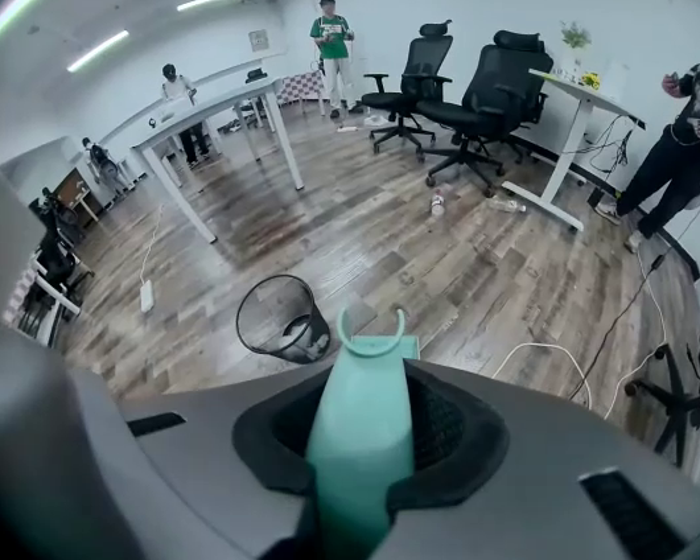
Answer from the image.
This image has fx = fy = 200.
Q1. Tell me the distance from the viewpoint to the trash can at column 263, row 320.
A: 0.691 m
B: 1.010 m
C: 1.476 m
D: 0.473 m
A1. A

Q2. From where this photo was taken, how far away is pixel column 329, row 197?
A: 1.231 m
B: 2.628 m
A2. A

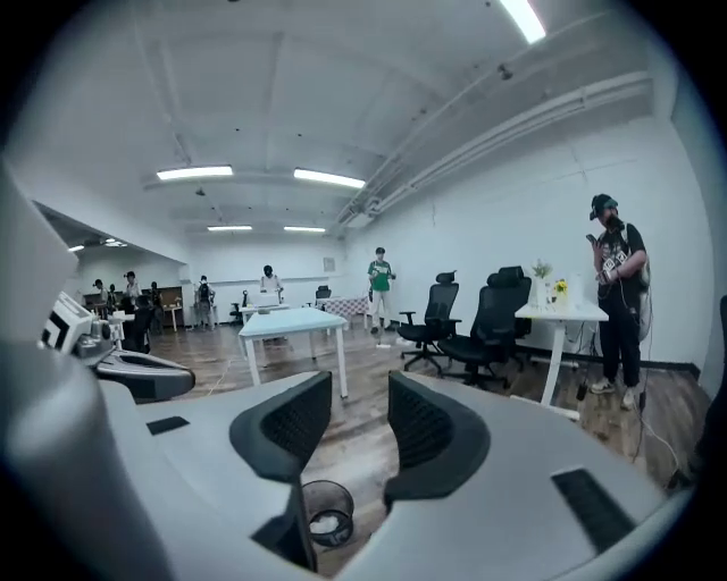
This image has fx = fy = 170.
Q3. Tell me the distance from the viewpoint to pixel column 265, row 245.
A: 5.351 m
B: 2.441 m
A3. A

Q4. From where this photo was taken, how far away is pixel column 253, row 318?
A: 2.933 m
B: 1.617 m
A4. B

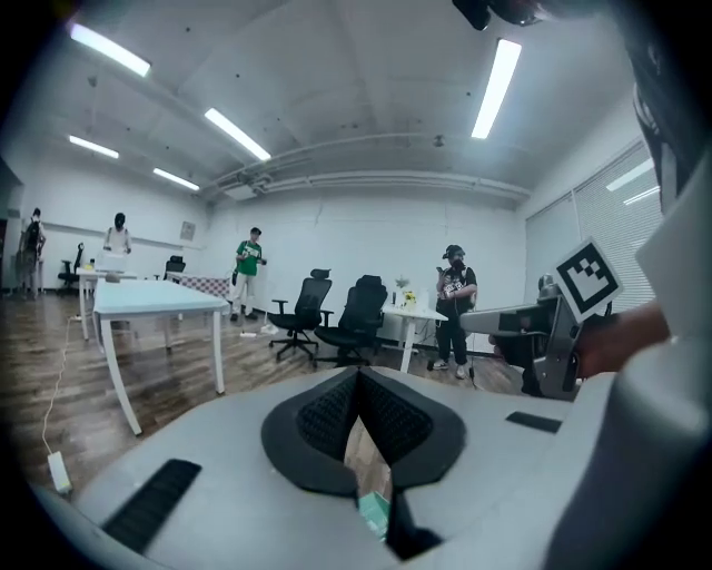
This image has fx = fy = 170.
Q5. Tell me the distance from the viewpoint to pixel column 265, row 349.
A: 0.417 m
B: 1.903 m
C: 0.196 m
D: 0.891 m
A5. B

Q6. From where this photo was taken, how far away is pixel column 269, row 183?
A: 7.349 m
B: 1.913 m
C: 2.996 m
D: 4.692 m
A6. C

